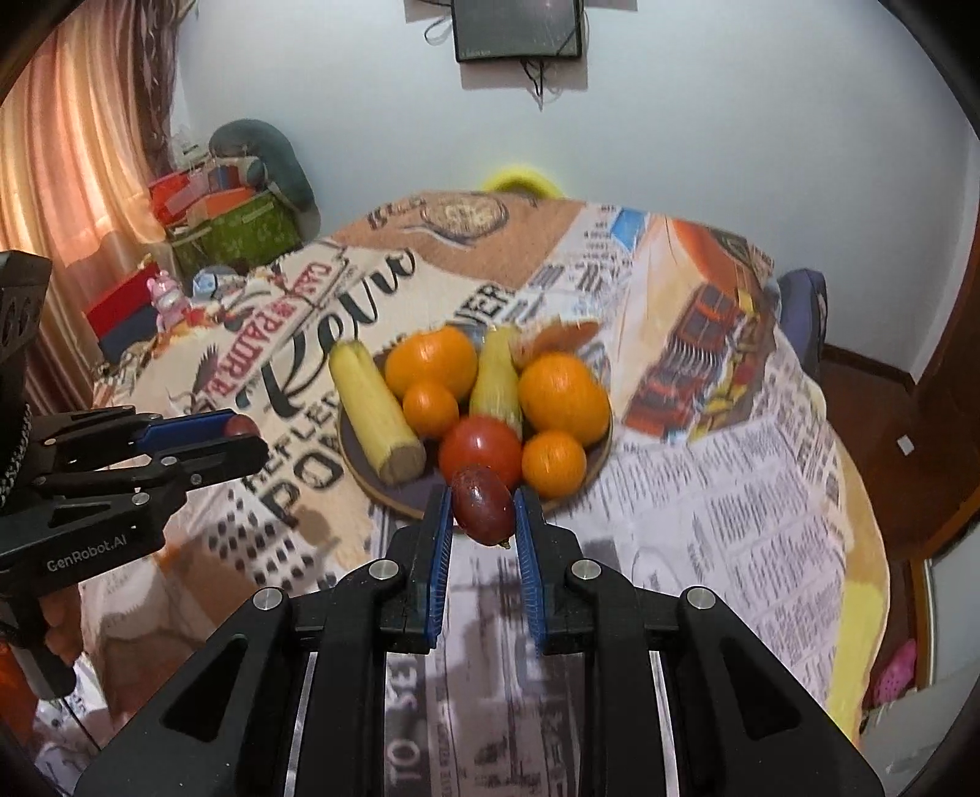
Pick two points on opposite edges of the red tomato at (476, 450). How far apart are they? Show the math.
Real span ~ 4.6 cm
Edge pixels: (439, 446), (520, 455)
Apparent span = sqrt((520 - 439)**2 + (455 - 446)**2) = 81 px
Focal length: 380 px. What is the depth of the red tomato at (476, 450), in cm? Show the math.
Distance = focal length * real span / apparent span = 380 * 4.6 / 81 = 21.6 cm
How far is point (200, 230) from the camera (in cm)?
104.8
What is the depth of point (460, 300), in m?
0.404
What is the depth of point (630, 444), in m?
0.250
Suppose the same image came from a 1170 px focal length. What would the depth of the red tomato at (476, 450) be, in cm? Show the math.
Distance = focal length * real span / apparent span = 1170 * 4.6 / 81 = 66.4 cm
